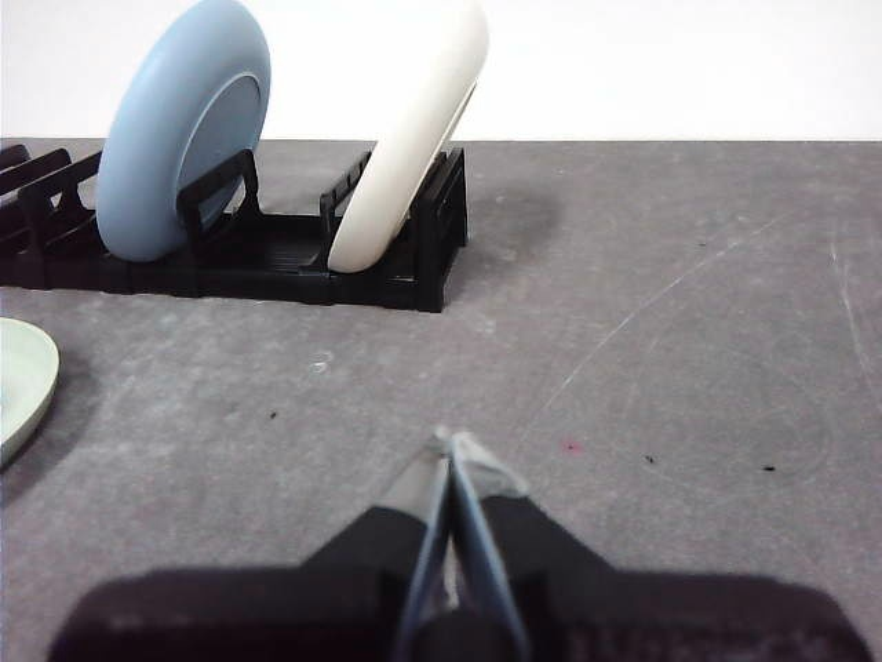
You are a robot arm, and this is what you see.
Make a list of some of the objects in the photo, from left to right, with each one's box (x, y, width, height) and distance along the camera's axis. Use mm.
white plate: [0, 319, 59, 147], 360 mm
black dish rack: [0, 145, 467, 167], 476 mm
white plate: [96, 0, 174, 262], 385 mm
white plate: [328, 0, 161, 273], 351 mm

